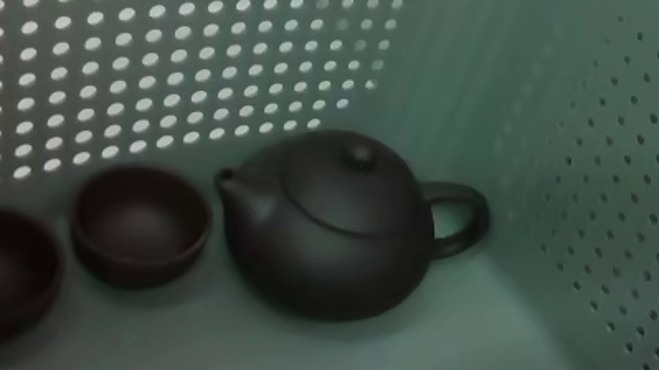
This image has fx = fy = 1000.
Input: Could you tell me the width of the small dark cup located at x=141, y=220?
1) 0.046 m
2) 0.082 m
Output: 1
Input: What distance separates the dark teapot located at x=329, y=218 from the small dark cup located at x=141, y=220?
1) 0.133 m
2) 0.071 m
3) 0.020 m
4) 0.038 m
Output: 2
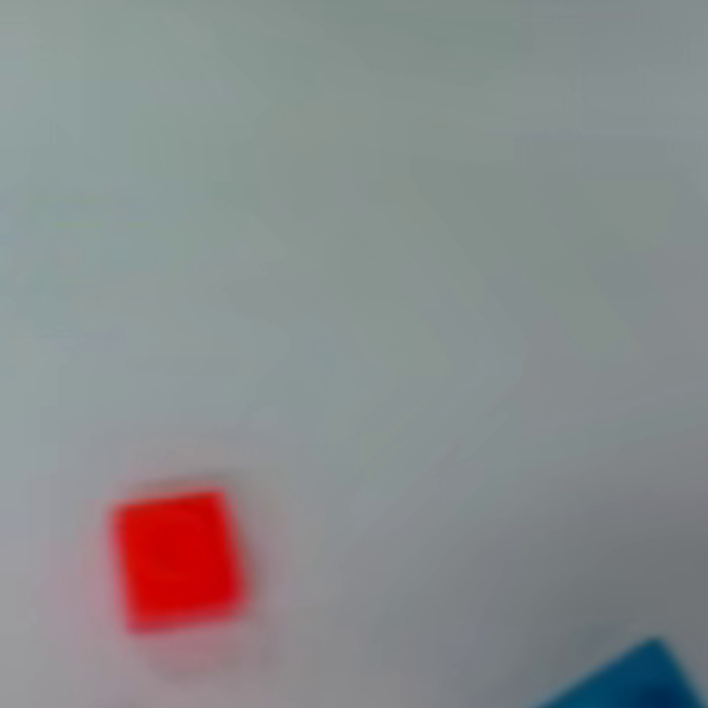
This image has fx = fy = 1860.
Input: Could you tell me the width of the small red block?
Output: 0.016 m.
